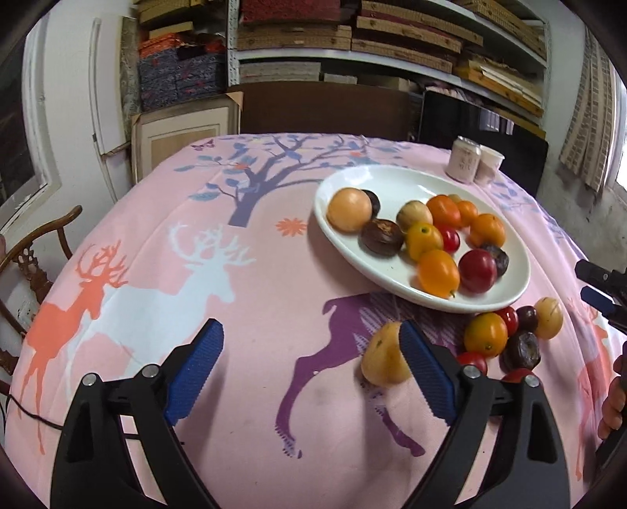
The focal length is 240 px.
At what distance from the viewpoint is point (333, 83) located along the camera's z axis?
0.91 metres

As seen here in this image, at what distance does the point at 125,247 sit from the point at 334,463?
0.28 meters

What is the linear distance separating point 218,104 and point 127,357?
1.16 metres

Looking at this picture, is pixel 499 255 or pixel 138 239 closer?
pixel 499 255

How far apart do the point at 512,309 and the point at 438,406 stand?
6.10 inches

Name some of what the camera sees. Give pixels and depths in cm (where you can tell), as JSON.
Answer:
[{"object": "tan fruit", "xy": [380, 358], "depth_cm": 12.3}, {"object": "wooden chair", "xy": [39, 284]}, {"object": "dark fruit", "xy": [521, 351]}, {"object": "white plate", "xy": [392, 180], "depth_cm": 32.1}]

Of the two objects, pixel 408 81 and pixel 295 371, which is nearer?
pixel 295 371

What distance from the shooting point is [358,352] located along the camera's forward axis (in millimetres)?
156

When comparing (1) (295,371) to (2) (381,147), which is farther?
(2) (381,147)

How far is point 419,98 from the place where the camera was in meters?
0.91

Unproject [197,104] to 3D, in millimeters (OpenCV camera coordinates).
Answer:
(-554, -757, 918)

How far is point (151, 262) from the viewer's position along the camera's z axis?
0.20 metres

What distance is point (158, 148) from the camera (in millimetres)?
981

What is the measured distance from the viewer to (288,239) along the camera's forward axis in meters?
0.24

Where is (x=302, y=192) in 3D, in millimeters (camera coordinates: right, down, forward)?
(-10, -89, 317)

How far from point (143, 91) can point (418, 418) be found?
5.510 ft

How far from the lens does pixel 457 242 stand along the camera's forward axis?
21.1cm

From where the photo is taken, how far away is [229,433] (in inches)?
4.26
